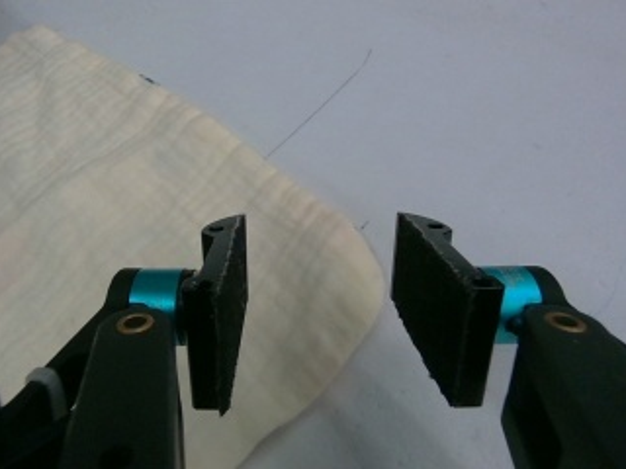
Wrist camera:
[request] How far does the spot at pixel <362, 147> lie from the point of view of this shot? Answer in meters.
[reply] approx. 0.181 m
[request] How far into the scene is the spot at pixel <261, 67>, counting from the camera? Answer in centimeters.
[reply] approx. 21.6 cm
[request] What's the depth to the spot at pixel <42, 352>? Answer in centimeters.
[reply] approx. 14.8 cm
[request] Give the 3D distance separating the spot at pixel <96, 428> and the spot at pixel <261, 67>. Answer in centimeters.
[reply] approx. 20.1 cm
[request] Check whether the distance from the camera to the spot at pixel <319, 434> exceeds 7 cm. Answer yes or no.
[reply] yes
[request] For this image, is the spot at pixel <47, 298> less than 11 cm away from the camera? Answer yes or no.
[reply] no
